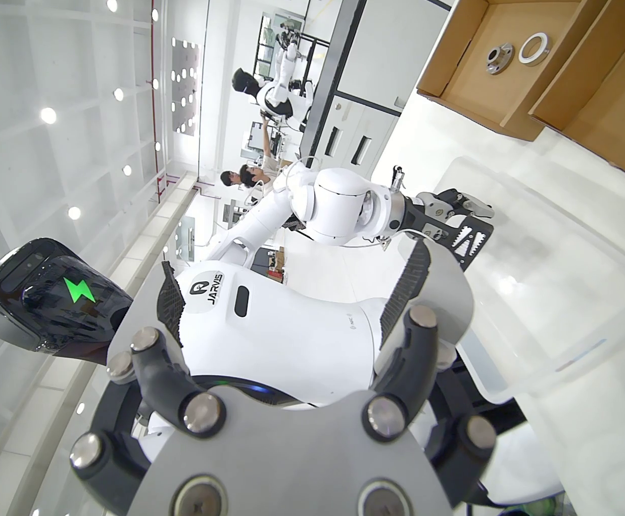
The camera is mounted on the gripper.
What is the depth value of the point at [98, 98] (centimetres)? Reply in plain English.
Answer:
From the lens, the point at [98, 98] is about 311.4 cm away.
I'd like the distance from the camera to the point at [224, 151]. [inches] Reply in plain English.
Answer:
The point at [224, 151] is at a depth of 208.0 in.
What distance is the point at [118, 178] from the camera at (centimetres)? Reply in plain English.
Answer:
The camera is separated from the point at [118, 178] by 402.7 cm.
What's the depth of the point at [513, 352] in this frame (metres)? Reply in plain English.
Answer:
The point at [513, 352] appears at a camera distance of 0.348 m.
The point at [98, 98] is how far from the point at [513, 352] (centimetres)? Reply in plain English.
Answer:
From the point at [513, 352] to the point at [98, 98] it is 507.3 cm.
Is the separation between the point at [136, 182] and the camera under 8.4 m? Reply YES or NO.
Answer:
YES
